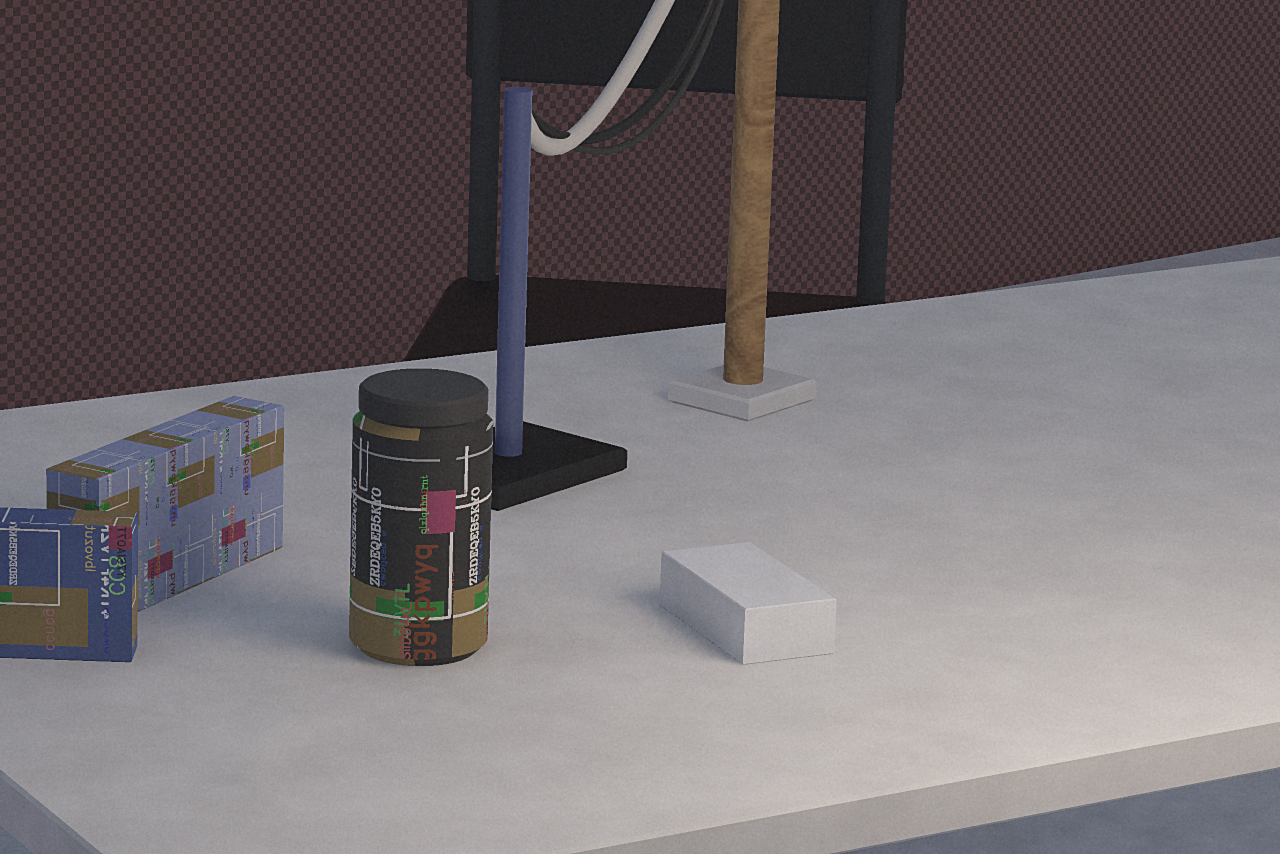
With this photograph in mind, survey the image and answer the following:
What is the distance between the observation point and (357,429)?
236.2cm

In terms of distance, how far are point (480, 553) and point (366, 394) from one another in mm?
107

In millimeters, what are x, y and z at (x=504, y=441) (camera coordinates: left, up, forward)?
(83, -9, 2709)

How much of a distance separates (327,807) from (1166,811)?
2214 mm

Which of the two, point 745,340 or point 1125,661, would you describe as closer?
point 1125,661

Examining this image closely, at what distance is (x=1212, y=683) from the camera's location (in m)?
2.400

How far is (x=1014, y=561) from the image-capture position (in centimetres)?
259.5

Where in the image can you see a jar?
(420, 517)

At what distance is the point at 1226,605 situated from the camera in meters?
2.530

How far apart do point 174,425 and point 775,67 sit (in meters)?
0.535

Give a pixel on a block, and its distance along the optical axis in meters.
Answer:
[748, 603], 2.402 meters

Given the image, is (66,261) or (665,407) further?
(66,261)

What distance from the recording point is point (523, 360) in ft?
8.858

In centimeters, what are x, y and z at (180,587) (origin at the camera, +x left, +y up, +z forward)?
(25.7, -9.0, 248.4)

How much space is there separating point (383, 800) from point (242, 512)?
1.234 feet

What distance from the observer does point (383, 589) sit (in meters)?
2.369

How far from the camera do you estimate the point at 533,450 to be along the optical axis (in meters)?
2.726

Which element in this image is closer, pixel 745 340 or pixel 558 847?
pixel 558 847

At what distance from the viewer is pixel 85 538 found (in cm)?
235.2
